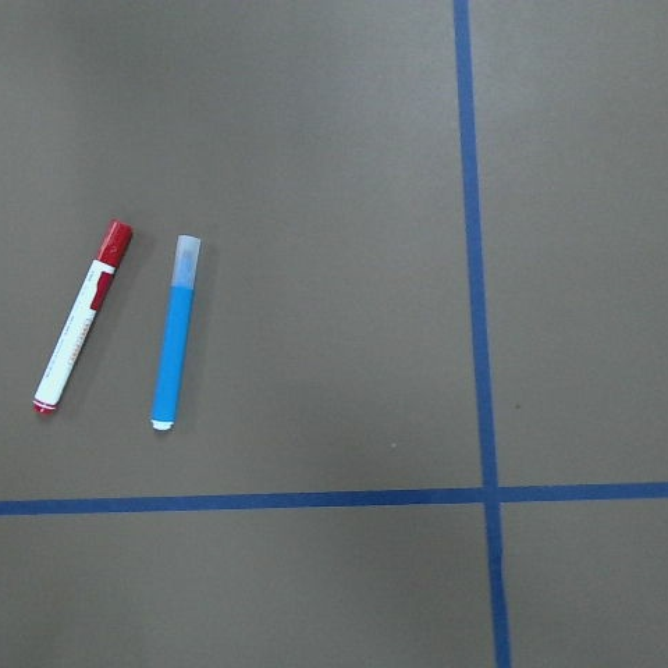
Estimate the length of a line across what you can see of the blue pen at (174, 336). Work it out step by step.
True size ≈ 13.1 cm
Edges: (161, 428), (190, 237)
Size in the image = √((190 - 161)² + (428 - 237)²) = 193 px
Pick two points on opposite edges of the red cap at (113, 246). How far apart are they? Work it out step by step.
True size ≈ 3.0 cm
Edges: (106, 263), (123, 224)
Size in the image = √((123 - 106)² + (263 - 224)²) = 43 px
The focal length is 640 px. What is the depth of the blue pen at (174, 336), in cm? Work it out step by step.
Depth = focal length · true size / size in the image = 640 · 13.1 / 193 = 43.4 cm
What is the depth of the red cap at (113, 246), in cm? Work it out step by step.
Depth = focal length · true size / size in the image = 640 · 3.0 / 43 = 44.7 cm
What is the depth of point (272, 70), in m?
0.445
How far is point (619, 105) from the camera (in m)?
0.419
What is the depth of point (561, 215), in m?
0.420
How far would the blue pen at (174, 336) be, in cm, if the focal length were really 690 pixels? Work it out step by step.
Depth = focal length · true size / size in the image = 690 · 13.1 / 193 = 46.8 cm
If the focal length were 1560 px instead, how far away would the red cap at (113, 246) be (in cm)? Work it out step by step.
Depth = focal length · true size / size in the image = 1560 · 3.0 / 43 = 108.8 cm
